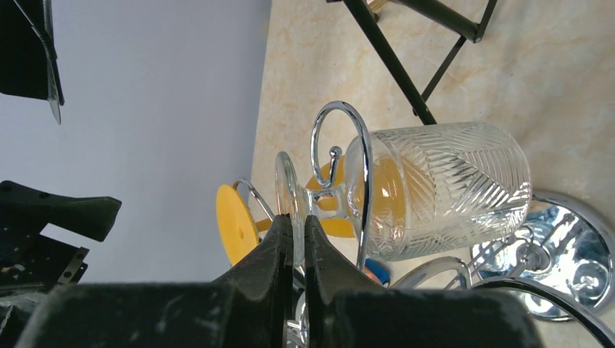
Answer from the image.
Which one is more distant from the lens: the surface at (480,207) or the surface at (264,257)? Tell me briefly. Looks like the surface at (480,207).
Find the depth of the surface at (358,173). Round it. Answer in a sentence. The depth is 0.14 m.
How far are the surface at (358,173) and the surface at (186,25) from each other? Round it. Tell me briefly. Straight line: 0.80 m.
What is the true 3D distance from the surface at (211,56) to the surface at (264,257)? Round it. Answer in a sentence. That's roughly 0.85 m.
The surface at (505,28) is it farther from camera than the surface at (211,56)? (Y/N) N
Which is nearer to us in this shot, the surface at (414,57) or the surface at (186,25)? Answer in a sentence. That would be the surface at (414,57).
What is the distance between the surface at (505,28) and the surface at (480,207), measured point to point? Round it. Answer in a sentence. It comes to 0.36 m.
